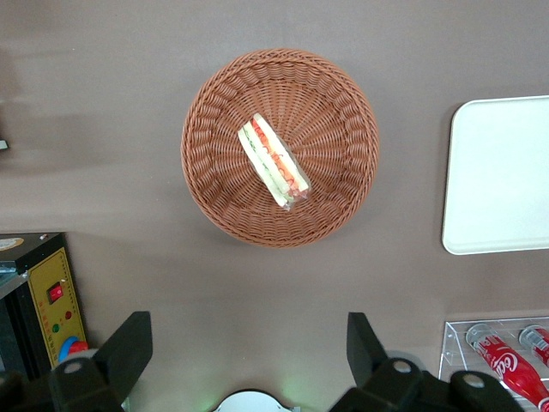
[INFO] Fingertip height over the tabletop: 16.0in
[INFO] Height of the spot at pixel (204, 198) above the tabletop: 1.8in
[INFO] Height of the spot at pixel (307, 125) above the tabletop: 0.6in
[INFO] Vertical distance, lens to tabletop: 21.6in
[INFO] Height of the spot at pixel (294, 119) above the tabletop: 0.7in
